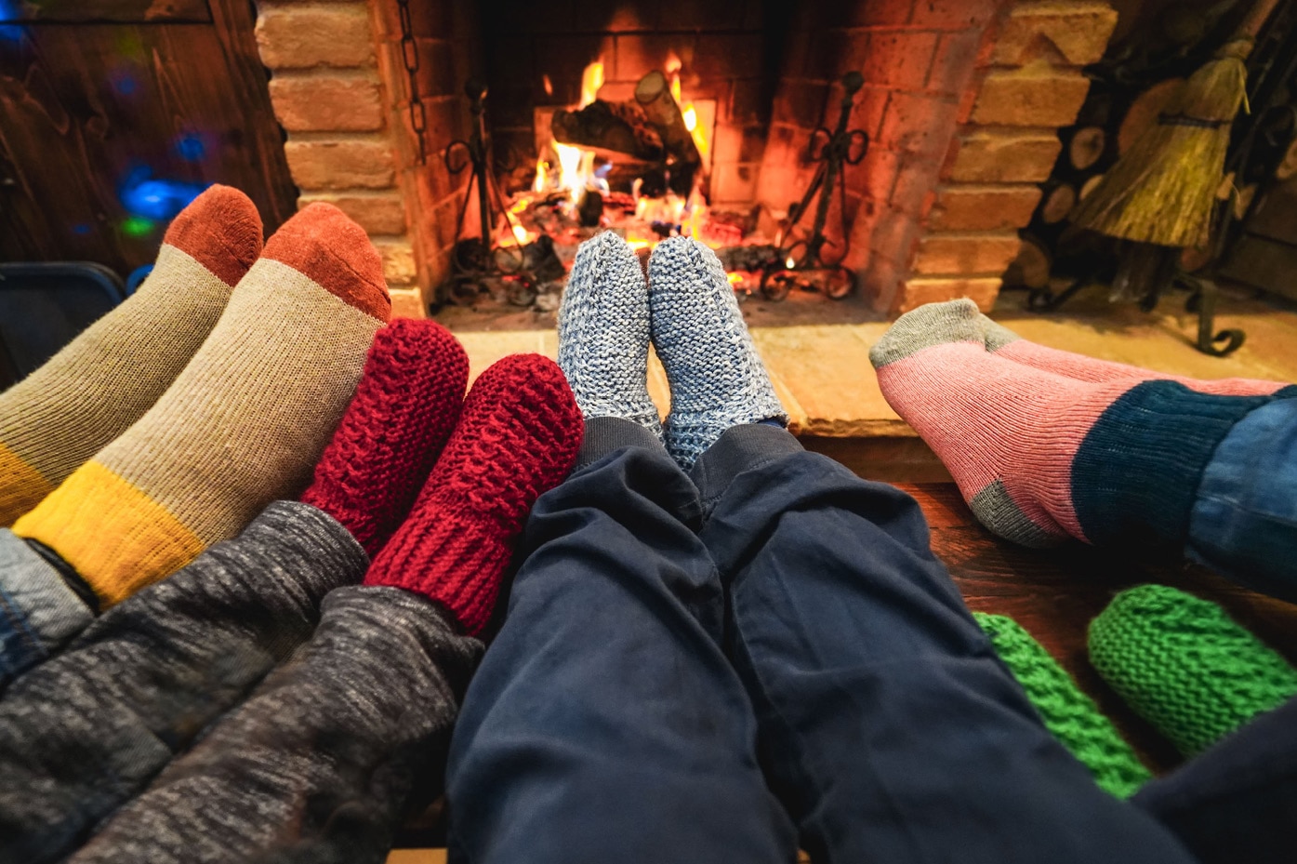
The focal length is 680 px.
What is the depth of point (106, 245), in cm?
97.7
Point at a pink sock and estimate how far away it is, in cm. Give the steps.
Location: (1050, 436)
Edges: (870, 358), (1197, 483)
Apparent size = sqrt((1197 - 870)^2 + (483 - 358)^2) = 350 px
True size ≈ 25.2 cm
Distance from the camera = focal length * true size / apparent size = 680 * 25.2 / 350 = 49.0 cm
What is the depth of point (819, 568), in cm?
40.7
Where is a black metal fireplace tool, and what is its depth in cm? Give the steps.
Location: (821, 186)
Edges: (787, 295), (857, 72)
Apparent size = sqrt((857 - 787)^2 + (295 - 72)^2) = 234 px
True size ≈ 39.6 cm
Distance from the camera = focal length * true size / apparent size = 680 * 39.6 / 234 = 115.1 cm
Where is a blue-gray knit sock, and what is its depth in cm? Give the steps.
Location: (703, 349)
Edges: (677, 237), (721, 432)
Apparent size = sqrt((721 - 677)^2 + (432 - 237)^2) = 200 px
True size ≈ 19.3 cm
Distance from the camera = focal length * true size / apparent size = 680 * 19.3 / 200 = 65.6 cm
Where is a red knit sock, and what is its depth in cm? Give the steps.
Location: (484, 489)
Edges: (427, 595), (551, 362)
Apparent size = sqrt((551 - 427)^2 + (595 - 362)^2) = 264 px
True size ≈ 18.3 cm
Distance from the camera = focal length * true size / apparent size = 680 * 18.3 / 264 = 47.1 cm
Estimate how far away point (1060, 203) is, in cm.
112.8
